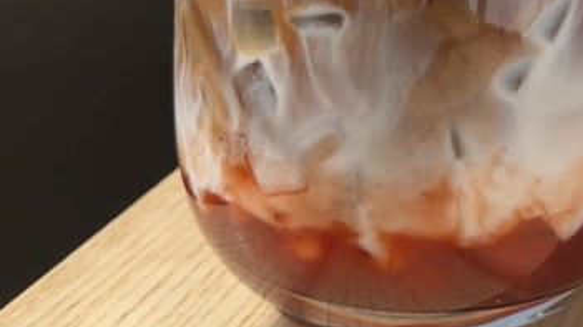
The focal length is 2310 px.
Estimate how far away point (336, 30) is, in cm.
38.1
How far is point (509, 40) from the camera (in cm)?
38.1
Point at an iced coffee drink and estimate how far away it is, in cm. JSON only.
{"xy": [421, 39], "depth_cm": 37.7}
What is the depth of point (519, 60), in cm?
38.2
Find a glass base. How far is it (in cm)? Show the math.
Position in the image: (424, 322)
Opposite edges: (284, 312), (567, 302)
Size in the image = sqrt((567 - 284)^2 + (312 - 302)^2) = 283 px
True size: about 4.9 cm
Depth = focal length * true size / size in the image = 2310 * 4.9 / 283 = 40.0 cm
